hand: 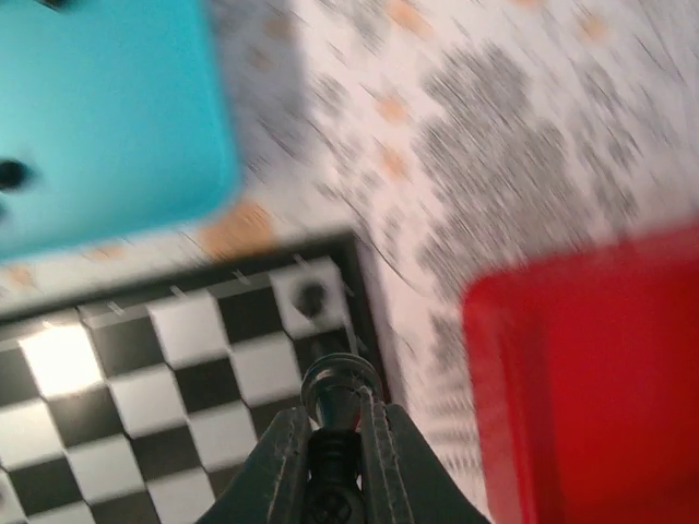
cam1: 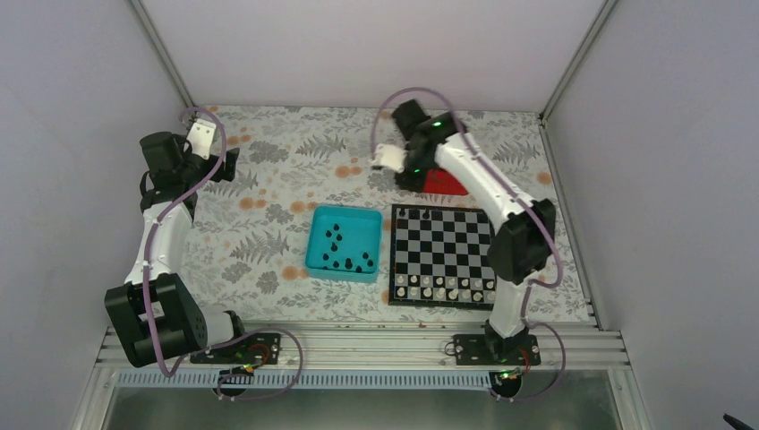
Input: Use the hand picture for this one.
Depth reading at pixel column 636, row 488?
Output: 324 millimetres.
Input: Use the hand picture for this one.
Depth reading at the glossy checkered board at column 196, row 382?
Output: 243 millimetres.
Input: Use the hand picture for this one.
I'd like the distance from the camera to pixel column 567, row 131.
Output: 267 millimetres.
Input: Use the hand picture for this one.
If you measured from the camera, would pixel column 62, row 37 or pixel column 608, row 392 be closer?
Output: Pixel column 62, row 37.
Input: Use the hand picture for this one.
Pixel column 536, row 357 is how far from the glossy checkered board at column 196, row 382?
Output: 201 millimetres.
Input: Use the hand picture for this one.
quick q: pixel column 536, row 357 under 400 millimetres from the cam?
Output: Yes.
